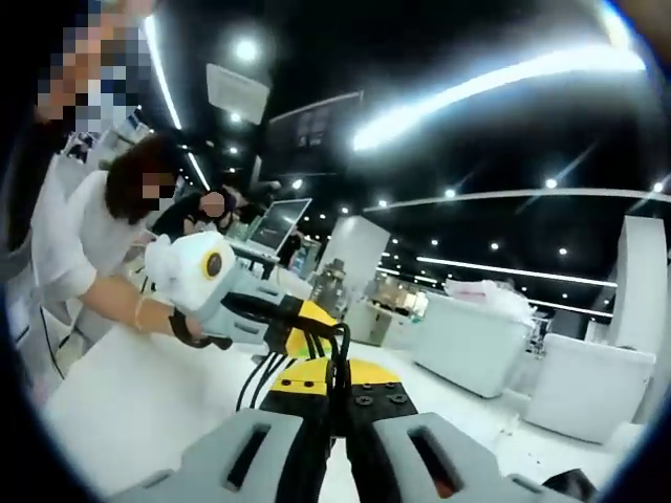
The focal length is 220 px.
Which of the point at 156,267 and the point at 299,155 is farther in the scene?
the point at 299,155

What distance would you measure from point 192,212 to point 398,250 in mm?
4832

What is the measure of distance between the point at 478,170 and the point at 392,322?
97.80 inches

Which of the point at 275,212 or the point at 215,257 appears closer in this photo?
the point at 215,257

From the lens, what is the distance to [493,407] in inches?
16.01

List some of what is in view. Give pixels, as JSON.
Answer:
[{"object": "cable strand", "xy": [338, 351]}]

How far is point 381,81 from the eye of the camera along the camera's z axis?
1.782m

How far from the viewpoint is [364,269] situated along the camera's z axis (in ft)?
17.020

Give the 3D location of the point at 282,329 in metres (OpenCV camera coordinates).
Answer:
(-0.057, 0.071, 0.188)

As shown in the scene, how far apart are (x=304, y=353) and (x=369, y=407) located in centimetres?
12.6

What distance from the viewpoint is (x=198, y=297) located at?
16.2 centimetres

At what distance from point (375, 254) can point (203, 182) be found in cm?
482.9

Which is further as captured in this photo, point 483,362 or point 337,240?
point 337,240

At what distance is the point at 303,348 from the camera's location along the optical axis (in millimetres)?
177

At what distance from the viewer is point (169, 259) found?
15.1cm

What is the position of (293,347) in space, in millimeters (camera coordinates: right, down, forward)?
(-45, 83, 176)

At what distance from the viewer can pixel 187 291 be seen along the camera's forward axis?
6.09 inches

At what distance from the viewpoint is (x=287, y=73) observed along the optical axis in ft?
6.123
